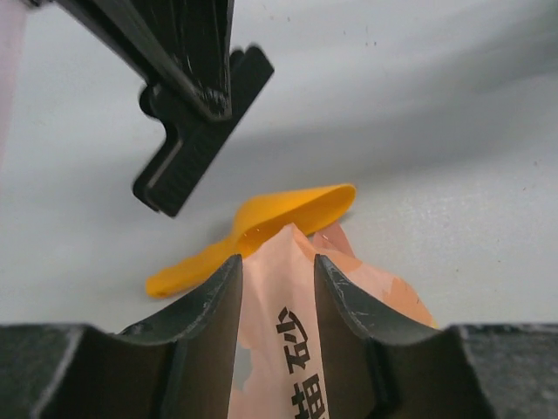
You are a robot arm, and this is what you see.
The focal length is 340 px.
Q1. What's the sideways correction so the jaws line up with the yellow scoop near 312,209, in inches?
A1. 1.1 to the right

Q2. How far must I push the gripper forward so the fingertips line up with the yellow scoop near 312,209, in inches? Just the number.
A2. 4.3

